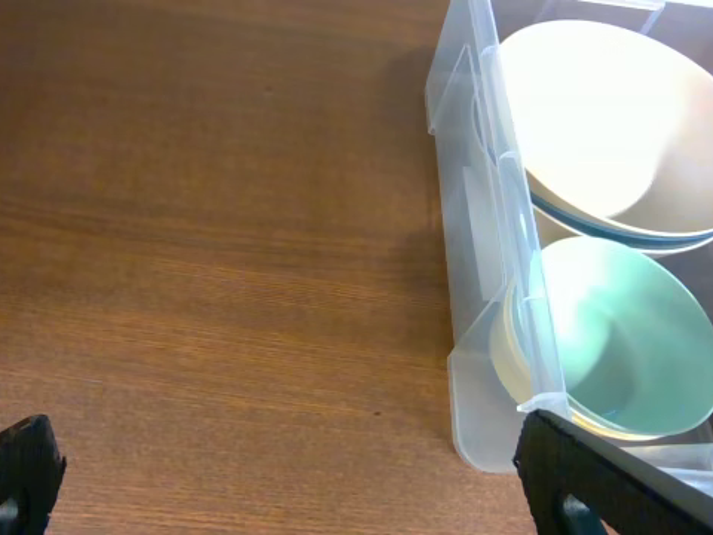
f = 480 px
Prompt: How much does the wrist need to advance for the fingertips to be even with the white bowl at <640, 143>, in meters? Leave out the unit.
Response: 0.335

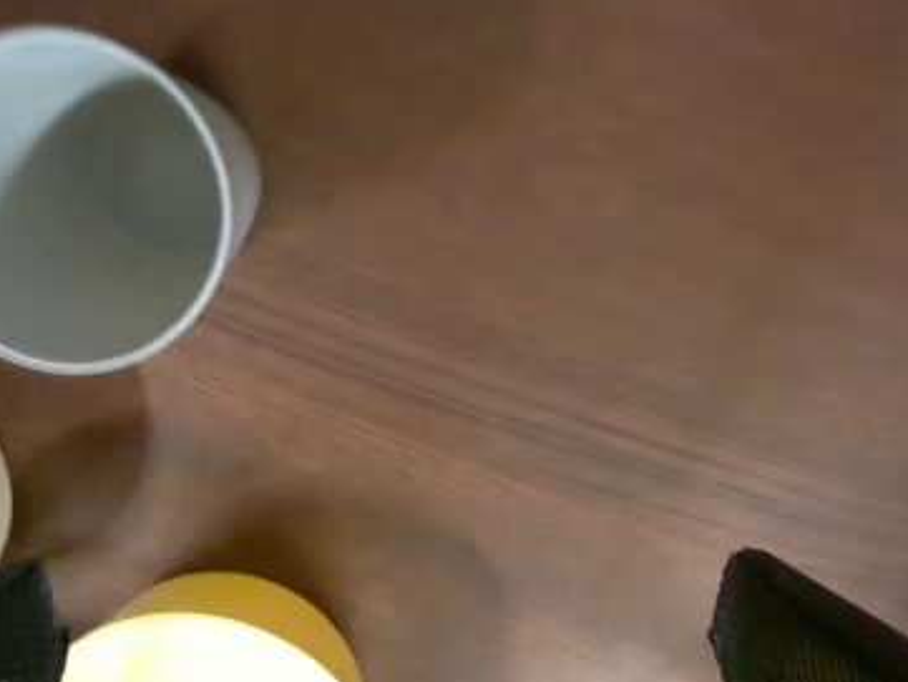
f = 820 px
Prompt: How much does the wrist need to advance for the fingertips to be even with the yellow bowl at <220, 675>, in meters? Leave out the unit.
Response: 0.144

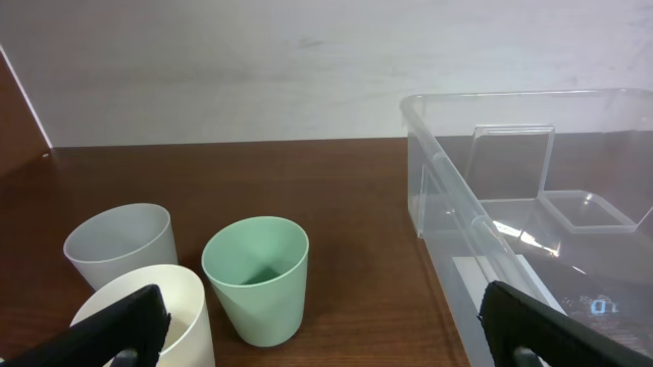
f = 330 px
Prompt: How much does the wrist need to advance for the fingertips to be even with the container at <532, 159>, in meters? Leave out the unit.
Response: 0.305

